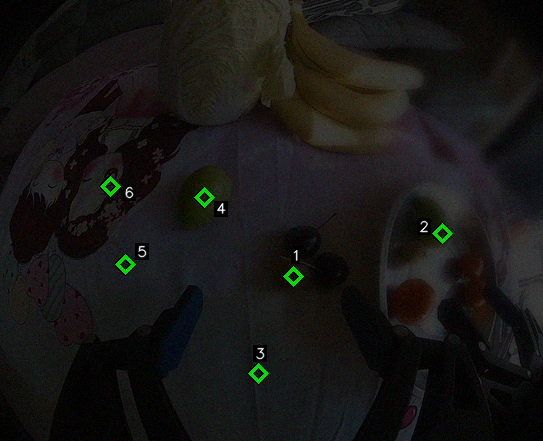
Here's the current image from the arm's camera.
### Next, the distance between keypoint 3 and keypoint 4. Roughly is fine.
14 cm

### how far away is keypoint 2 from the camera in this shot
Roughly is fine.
16 cm

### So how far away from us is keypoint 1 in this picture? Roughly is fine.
14 cm

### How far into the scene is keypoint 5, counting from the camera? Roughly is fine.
14 cm

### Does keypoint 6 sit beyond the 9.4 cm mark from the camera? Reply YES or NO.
YES

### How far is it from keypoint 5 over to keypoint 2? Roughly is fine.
30 cm

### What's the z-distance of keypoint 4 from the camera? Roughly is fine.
14 cm

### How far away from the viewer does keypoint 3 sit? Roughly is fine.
13 cm

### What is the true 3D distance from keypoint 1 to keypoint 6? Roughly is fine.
20 cm

